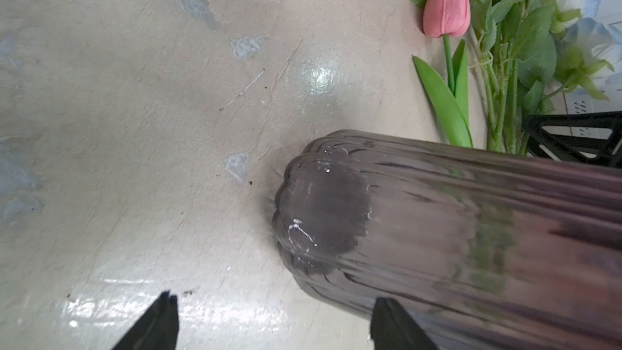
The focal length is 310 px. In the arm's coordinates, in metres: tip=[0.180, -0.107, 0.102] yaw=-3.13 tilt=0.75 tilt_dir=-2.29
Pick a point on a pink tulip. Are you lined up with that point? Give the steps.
Pink tulip: pixel (447, 8)
Going straight down, the gripper lands at: (193, 244)
Error right in the picture ~ 0.201 m
Error up in the picture ~ 0.160 m
Picture right, in the arm's axes = (cos(yaw), sin(yaw)) = (cos(-3.13), sin(-3.13)) = (-1.000, -0.012)
Picture up, in the arm's axes = (-sin(yaw), cos(yaw)) = (0.012, -1.000)
Move = error right * picture right + error up * picture up = 0.201 * (-1.000, -0.012) + 0.160 * (0.012, -1.000) = (-0.199, -0.162) m
New position = tip + move = (0.180, -0.107) + (-0.199, -0.162) = (-0.019, -0.269) m
Length of the move = sqrt((-0.199)**2 + (-0.162)**2) = 0.257 m
Lined up (within 0.02 m)? 0.257 >= 0.02, so no
